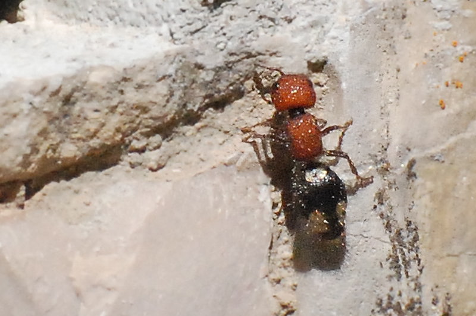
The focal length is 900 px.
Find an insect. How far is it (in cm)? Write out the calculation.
Position in the image: (304, 170)
Endpoints: (277, 69), (329, 268)
Size in the image = sqrt((329 - 277)**2 + (268 - 69)**2) = 206 px
Actual size ~ 1.1 cm
Depth = focal length * actual size / size in the image = 900 * 1.1 / 206 = 4.8 cm
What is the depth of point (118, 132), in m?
0.041
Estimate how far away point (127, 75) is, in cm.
4.1
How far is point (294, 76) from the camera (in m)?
0.045
